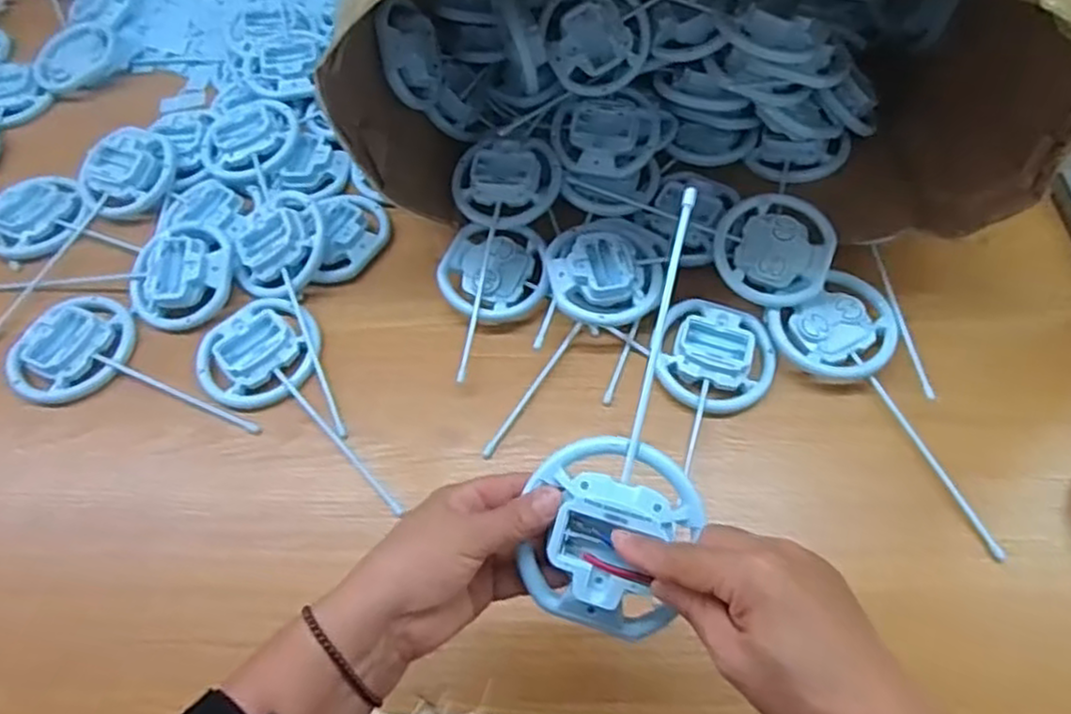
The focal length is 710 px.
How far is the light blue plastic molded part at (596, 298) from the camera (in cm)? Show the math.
Edges: (564, 231), (493, 454)
True size across the line of sight ≈ 20.3 cm
Size in the image = √((564 − 493)² + (454 − 231)²) = 234 px
Depth = focal length × true size ÷ size in the image = 710 × 20.3 ÷ 234 = 61.6 cm
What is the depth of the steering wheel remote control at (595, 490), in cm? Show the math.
Edges: (694, 186), (561, 618)
True size across the line of sight ≈ 25.7 cm
Size in the image = √((694 − 561)² + (618 − 186)²) = 452 px
Depth = focal length × true size ÷ size in the image = 710 × 25.7 ÷ 452 = 40.4 cm
